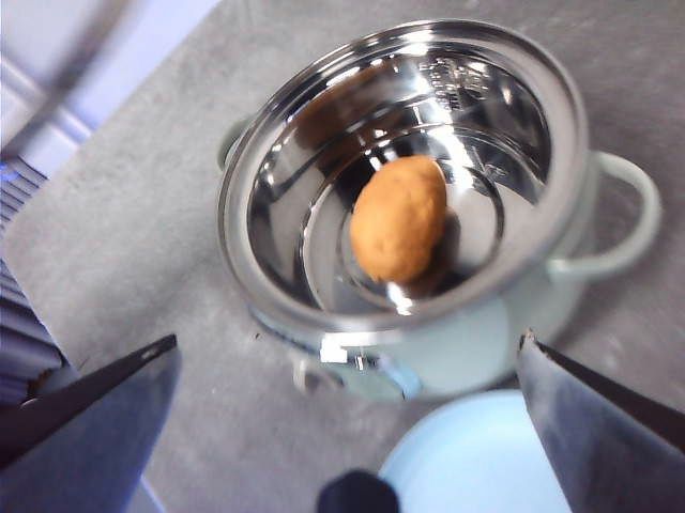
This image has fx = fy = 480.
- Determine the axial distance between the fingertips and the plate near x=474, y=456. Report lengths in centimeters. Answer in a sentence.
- The along-axis distance from the fingertips to the plate near x=474, y=456 works out to 13.4 centimeters.
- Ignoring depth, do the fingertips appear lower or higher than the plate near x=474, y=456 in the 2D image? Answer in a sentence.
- In the 2D image, the fingertips appear higher than the plate near x=474, y=456.
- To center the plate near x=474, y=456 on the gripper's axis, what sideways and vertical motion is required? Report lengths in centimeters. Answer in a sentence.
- To center the plate near x=474, y=456 on the tool axis, the gripper moves 8.2 centimeters right and 16.8 centimeters down.
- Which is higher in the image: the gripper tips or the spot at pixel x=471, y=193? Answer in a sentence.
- In the image, the spot at pixel x=471, y=193 appears higher than the gripper tips.
